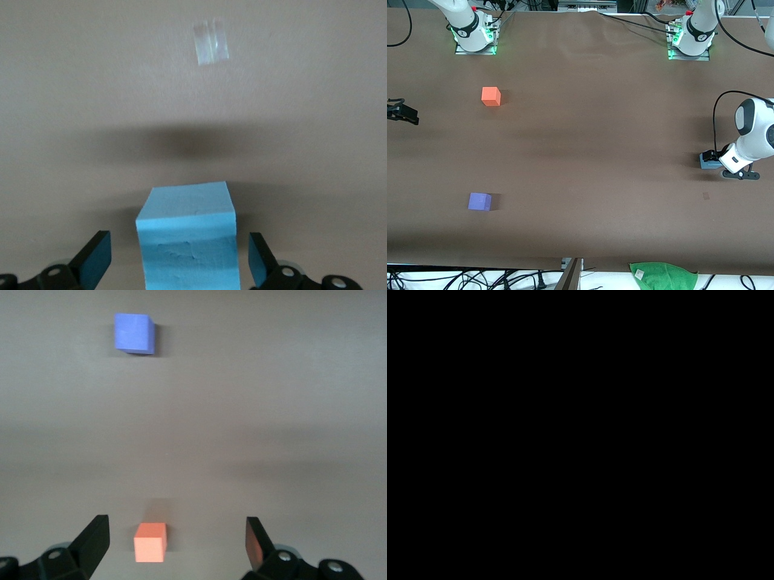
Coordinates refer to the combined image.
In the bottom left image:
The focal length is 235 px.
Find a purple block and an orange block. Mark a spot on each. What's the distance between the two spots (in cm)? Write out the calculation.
Purple block: pixel (133, 332), depth ≈ 41.4 cm
Orange block: pixel (150, 542), depth ≈ 52.3 cm
Offset in the image plane ≈ 42.3 cm
Depth offset = 52.3 - 41.4 = 10.9 cm
Straight-line distance = sqrt(offset in the image plane^2 + depth offset^2) = sqrt(42.3^2 + 10.9^2) = 43.7 cm
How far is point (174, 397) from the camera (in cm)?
50.2
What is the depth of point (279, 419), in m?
0.509
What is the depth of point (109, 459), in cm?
53.5
